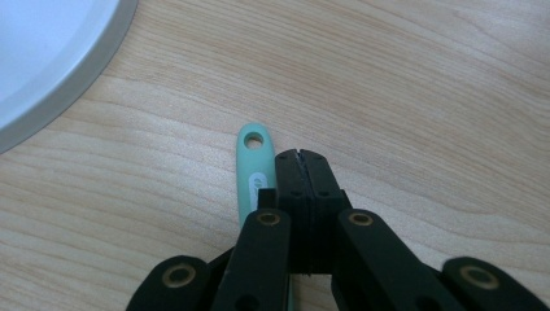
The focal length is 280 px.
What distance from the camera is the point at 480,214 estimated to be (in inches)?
4.46

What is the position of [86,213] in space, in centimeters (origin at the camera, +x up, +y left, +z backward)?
(-2.3, 7.6, -11.3)

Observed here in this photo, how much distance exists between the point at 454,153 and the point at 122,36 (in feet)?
0.532

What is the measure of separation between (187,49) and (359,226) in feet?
0.372

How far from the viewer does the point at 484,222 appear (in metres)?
0.112

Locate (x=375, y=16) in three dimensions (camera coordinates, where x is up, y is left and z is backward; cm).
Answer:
(7.1, -5.1, -14.1)

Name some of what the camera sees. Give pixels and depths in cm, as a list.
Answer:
- mint-green handle (252, 170): 10.9 cm

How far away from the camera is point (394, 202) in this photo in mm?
114

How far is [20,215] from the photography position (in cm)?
11.2

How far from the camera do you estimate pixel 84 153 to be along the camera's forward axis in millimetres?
120

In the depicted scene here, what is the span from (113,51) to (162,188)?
72 mm

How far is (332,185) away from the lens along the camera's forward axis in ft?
0.265

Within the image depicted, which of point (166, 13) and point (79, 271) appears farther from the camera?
point (166, 13)

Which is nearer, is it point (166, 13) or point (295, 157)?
point (295, 157)

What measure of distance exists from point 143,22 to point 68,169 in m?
0.078

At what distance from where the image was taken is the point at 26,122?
0.383 feet

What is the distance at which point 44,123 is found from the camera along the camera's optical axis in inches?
4.80

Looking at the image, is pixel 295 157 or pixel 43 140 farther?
pixel 43 140
